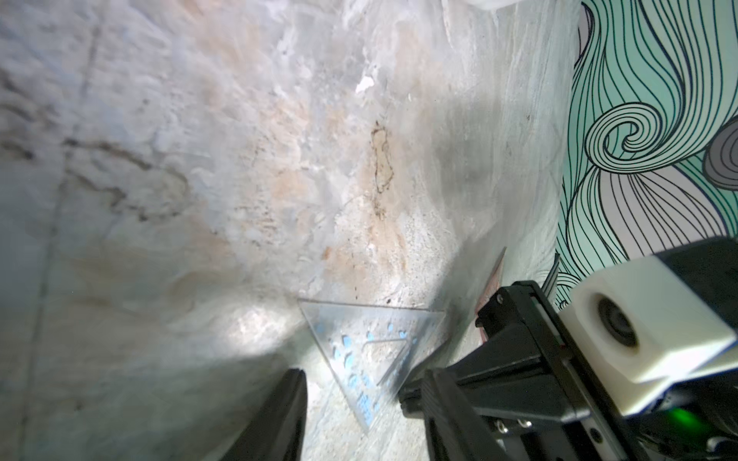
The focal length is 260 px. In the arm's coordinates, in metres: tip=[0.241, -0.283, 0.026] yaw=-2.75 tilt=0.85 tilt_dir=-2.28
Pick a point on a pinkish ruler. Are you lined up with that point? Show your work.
Pinkish ruler: pixel (493, 279)
Spot straight below the gripper: (329, 357)
Error right in the image ≈ 0.206 m
Error up in the image ≈ -0.012 m, after correcting for the viewing angle (in raw pixels, the point is above the landing spot)
Image right, in the arm's axes = (cos(yaw), sin(yaw)) = (cos(-2.75), sin(-2.75)) = (-0.924, -0.382)
Image up, in the arm's axes = (-sin(yaw), cos(yaw)) = (0.382, -0.924)
Move = error right × image right + error up × image up = 0.206 × (-0.924, -0.382) + (-0.012) × (0.382, -0.924) = (-0.195, -0.068) m
Target = tip + move = (0.241, -0.283) + (-0.195, -0.068) = (0.046, -0.351) m
Distance to move = √((-0.195)² + (-0.068)²) = 0.207 m
Lined up (within 0.02 m)? 0.207 ≥ 0.02, so no
